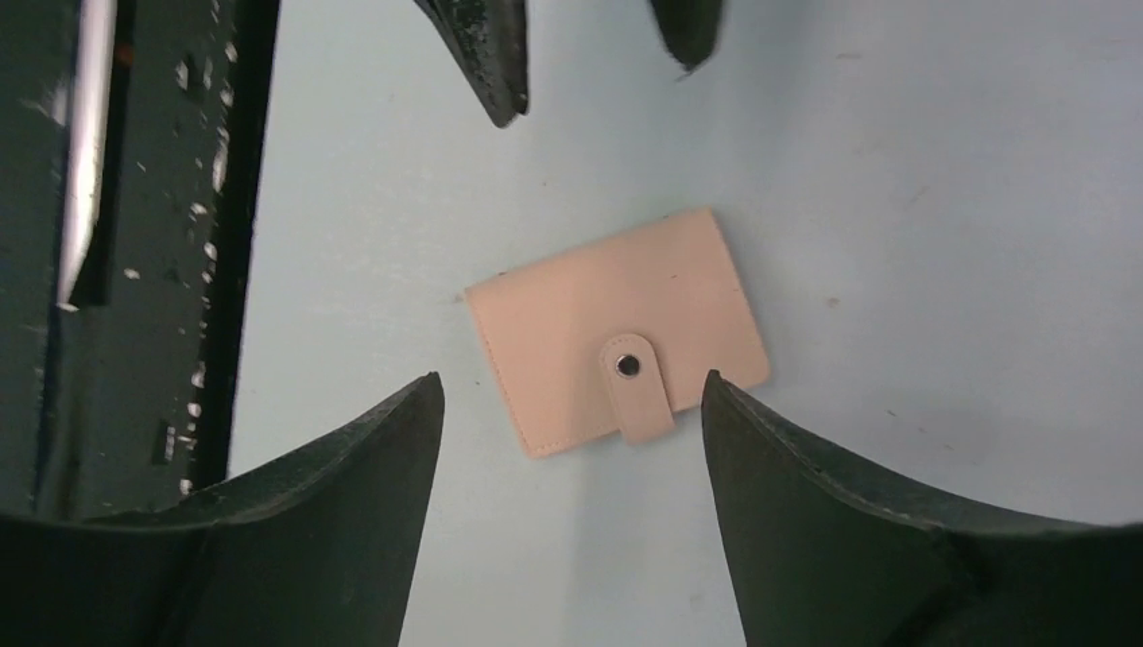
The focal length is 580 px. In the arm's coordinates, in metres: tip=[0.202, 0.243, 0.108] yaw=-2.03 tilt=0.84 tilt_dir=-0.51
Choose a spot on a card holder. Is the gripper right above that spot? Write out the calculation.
Card holder: at (608, 322)
Where the gripper would land: (559, 355)
Gap right in the image ≈ 0.020 m
Gap up in the image ≈ 0.013 m
Image right, in the arm's axes = (cos(yaw), sin(yaw)) = (cos(-2.03), sin(-2.03)) = (-0.443, -0.896)
Image up, in the arm's axes = (-sin(yaw), cos(yaw)) = (0.896, -0.443)
Move = gap right × image right + gap up × image up = 0.020 × (-0.443, -0.896) + 0.013 × (0.896, -0.443) = (0.003, -0.024) m
Goal = tip + move = (0.202, 0.243) + (0.003, -0.024) = (0.205, 0.219) m
Distance to move = √(0.003² + (-0.024)²) = 0.024 m
Lined up (within 0.02 m)? 0.024 ≥ 0.02, so no
